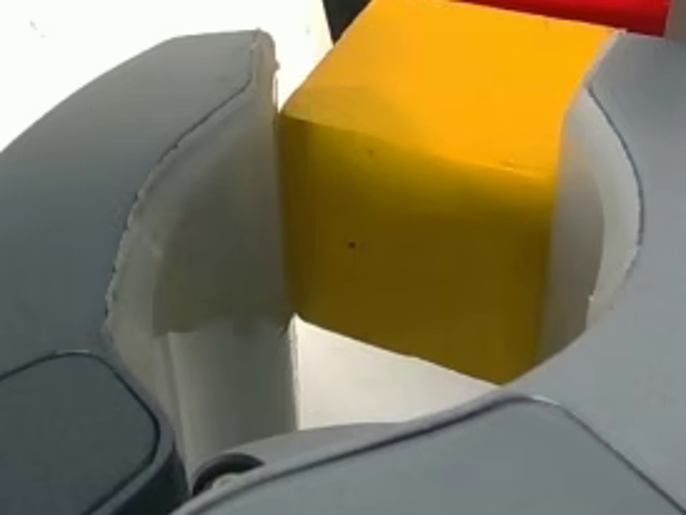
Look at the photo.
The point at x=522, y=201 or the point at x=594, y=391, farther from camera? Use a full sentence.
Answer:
Depth comparison of the point at x=522, y=201 and the point at x=594, y=391: the farther is the point at x=522, y=201.
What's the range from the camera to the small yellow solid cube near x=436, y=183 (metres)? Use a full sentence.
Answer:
In camera coordinates, the small yellow solid cube near x=436, y=183 has a depth of 0.116 m.
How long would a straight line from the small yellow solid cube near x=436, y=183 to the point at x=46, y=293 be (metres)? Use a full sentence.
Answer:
As the crow flies, the small yellow solid cube near x=436, y=183 to the point at x=46, y=293 is 0.052 m.
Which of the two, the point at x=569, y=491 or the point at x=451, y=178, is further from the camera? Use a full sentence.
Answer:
Out of the point at x=569, y=491 and the point at x=451, y=178, the one further from the camera is the point at x=451, y=178.
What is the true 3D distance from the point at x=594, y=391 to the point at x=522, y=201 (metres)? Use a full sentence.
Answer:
As the crow flies, the point at x=594, y=391 to the point at x=522, y=201 is 0.049 m.
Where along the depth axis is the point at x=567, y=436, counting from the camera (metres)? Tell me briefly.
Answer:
The depth of the point at x=567, y=436 is 0.064 m.
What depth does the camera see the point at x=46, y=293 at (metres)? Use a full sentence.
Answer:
The image puts the point at x=46, y=293 at a depth of 0.080 m.
